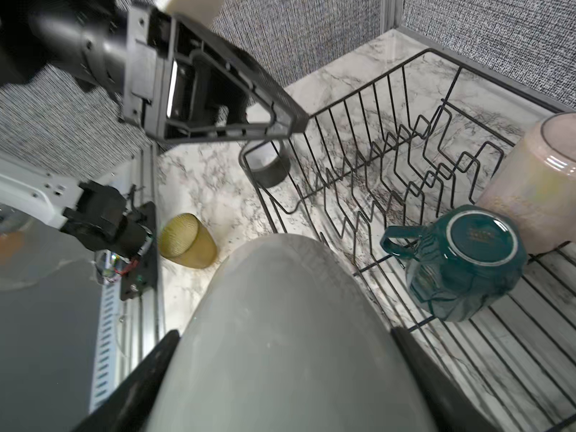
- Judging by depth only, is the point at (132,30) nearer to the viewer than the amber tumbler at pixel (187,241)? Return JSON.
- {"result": true}
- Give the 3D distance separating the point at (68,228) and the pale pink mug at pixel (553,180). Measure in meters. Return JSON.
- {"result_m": 0.596}
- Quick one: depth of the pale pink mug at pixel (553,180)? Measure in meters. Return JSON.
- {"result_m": 0.214}
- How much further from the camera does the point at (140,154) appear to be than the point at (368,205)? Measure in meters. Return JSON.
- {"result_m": 0.290}
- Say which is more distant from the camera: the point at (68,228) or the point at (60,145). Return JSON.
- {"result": "point at (60,145)"}
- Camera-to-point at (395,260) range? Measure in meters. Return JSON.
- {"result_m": 0.349}
